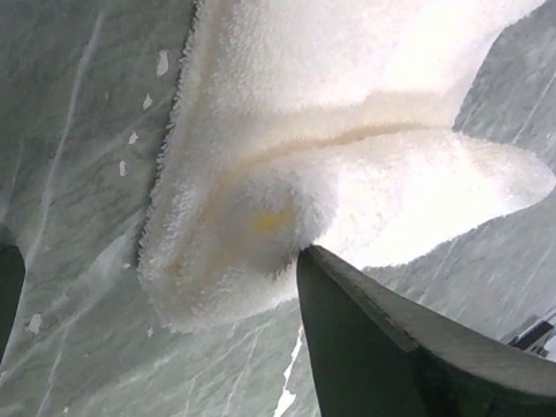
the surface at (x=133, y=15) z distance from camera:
13.5 cm
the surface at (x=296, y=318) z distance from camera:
27.6 cm
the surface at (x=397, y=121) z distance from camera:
21.4 cm
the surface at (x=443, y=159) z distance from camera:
21.0 cm
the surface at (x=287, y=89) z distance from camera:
16.1 cm
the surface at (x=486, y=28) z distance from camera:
22.4 cm
